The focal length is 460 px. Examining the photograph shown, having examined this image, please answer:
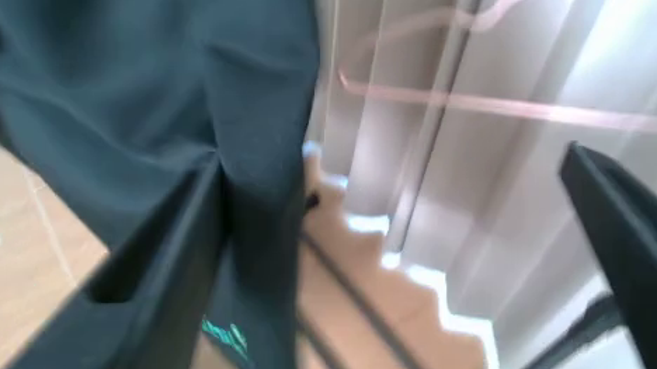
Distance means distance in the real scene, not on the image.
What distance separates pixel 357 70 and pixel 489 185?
43.2 cm

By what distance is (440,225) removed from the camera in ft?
3.75

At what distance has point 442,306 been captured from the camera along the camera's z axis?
1.31 meters

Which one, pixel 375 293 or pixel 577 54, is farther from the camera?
pixel 375 293

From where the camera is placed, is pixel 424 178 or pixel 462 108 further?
pixel 424 178

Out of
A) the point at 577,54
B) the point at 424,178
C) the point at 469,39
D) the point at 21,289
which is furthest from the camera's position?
the point at 21,289

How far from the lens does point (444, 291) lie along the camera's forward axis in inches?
51.55

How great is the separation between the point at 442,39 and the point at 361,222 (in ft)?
2.42

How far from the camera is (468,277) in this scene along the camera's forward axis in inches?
43.11

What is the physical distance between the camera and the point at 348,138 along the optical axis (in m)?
1.33

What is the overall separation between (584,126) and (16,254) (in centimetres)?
144.5

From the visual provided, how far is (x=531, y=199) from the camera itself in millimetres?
833

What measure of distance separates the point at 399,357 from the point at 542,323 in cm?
41.9

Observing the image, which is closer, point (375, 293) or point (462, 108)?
point (462, 108)

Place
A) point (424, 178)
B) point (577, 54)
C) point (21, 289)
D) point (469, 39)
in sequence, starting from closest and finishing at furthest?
1. point (577, 54)
2. point (469, 39)
3. point (424, 178)
4. point (21, 289)

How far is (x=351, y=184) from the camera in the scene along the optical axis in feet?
4.50

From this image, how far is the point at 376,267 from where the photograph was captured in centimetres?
139.3

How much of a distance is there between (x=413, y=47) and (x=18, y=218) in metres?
1.24

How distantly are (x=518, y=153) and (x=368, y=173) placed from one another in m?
0.54

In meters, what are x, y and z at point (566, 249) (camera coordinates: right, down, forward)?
(0.466, 0.127, 0.840)

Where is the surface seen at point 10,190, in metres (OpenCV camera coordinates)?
(-0.964, 0.017, 1.450)

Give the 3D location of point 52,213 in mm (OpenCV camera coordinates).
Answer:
(-816, 88, 1408)

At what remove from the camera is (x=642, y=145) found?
0.62 m
